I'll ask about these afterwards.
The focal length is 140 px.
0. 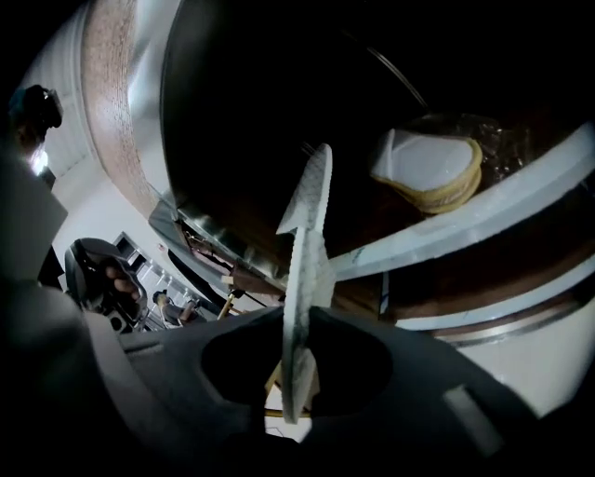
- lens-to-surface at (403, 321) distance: 11.4 inches.
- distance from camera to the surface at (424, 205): 4.0 inches.
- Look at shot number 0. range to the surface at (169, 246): 18.9 inches.
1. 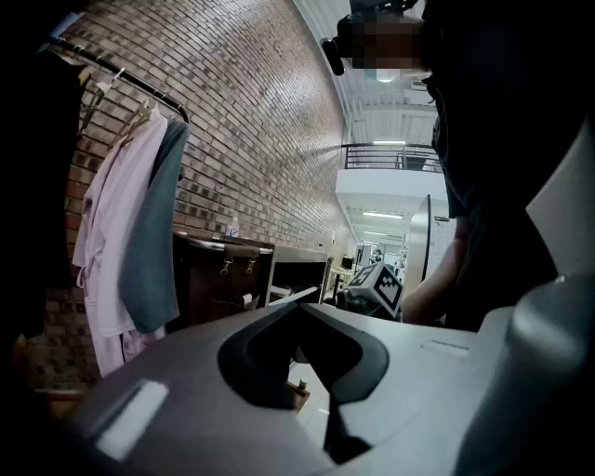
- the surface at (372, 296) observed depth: 6.7 inches.
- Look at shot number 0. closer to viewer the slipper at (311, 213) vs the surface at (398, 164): The slipper at (311, 213).
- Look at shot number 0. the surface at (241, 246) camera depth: 8.3 inches.
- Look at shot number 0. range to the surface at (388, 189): 6.5 inches.
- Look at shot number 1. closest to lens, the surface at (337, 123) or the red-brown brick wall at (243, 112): The red-brown brick wall at (243, 112).
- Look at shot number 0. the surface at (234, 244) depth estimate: 8.1 inches.
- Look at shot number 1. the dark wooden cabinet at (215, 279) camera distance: 16.1 inches.
